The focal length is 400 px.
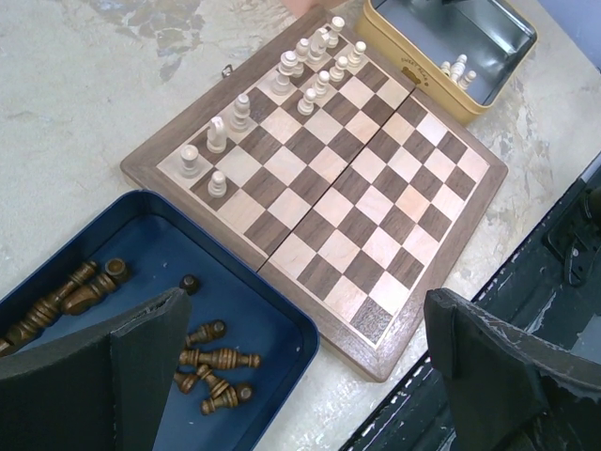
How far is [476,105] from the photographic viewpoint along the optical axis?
423 millimetres

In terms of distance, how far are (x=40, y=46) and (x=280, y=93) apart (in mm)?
218

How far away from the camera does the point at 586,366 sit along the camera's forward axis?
0.073m

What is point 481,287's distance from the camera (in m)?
0.418

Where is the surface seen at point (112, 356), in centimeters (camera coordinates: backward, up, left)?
(-9.8, -3.1, 4.4)

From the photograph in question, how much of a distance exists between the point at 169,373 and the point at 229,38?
393 millimetres

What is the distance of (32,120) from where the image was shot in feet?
1.181

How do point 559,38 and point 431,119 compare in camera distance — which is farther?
point 559,38

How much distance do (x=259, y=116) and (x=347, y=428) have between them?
0.956ft

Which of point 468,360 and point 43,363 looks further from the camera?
point 468,360

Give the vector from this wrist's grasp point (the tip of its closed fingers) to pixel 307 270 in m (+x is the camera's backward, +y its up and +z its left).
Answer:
(-0.202, -0.012, -0.002)

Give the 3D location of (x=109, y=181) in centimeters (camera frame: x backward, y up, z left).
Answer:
(-35.9, 3.7, 16.3)

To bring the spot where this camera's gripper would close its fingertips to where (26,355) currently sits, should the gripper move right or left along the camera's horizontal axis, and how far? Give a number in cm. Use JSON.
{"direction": "left", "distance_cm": 6.1}

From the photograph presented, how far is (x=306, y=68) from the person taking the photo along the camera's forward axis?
0.419 meters

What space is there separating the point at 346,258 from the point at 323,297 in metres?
0.041

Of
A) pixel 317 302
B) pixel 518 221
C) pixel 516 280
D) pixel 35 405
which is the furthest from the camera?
pixel 518 221

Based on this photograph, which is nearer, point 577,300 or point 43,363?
point 43,363

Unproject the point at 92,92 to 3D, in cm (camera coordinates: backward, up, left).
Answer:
(-38.1, 12.0, 18.8)

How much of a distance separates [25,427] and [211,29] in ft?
1.440

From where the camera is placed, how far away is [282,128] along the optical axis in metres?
0.389

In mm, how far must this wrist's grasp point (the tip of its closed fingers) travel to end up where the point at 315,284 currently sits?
201

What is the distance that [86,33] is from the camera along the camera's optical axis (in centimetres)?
39.8

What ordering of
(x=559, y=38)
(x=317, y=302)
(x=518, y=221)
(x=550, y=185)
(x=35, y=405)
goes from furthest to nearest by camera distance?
(x=559, y=38)
(x=550, y=185)
(x=518, y=221)
(x=317, y=302)
(x=35, y=405)

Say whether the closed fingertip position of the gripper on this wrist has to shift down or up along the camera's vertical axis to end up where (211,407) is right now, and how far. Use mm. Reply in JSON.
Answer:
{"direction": "down", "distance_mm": 110}

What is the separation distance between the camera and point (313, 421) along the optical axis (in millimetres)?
337

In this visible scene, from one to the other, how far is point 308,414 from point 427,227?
0.206 meters

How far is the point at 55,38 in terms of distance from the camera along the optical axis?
38.9cm
